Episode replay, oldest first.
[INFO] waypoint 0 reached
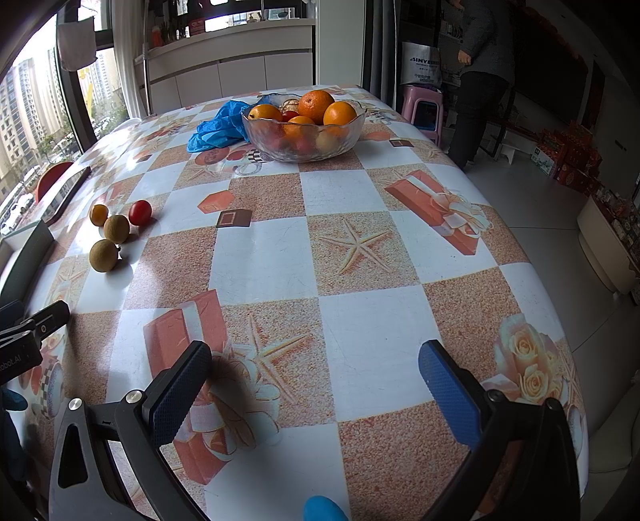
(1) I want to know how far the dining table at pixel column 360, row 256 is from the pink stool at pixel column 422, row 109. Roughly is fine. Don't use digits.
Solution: One hundred sixty-nine centimetres.
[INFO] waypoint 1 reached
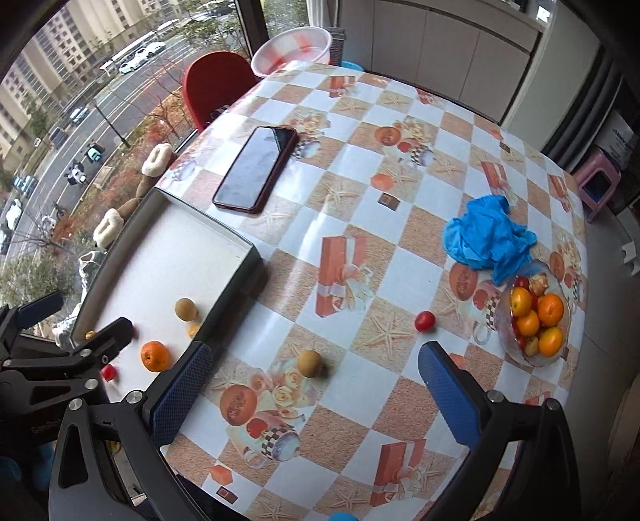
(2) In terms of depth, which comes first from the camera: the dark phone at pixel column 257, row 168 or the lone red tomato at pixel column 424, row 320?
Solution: The lone red tomato.
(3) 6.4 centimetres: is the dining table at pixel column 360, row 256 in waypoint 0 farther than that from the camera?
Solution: Yes.
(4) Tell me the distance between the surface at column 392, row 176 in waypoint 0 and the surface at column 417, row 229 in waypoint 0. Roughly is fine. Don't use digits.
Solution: Seven centimetres.
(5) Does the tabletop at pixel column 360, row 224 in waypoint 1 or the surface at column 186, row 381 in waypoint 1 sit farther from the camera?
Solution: The tabletop at pixel column 360, row 224 in waypoint 1.
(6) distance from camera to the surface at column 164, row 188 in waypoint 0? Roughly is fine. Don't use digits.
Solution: Twenty-one centimetres.
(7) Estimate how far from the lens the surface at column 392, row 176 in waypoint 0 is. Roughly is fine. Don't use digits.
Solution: Twenty-one centimetres.
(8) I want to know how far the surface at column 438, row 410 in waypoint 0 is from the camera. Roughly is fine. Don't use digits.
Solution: Nine centimetres.
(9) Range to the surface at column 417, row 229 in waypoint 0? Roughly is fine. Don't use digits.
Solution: Sixteen centimetres.
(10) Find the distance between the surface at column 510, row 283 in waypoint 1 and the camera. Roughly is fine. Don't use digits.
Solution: Twenty-one centimetres.
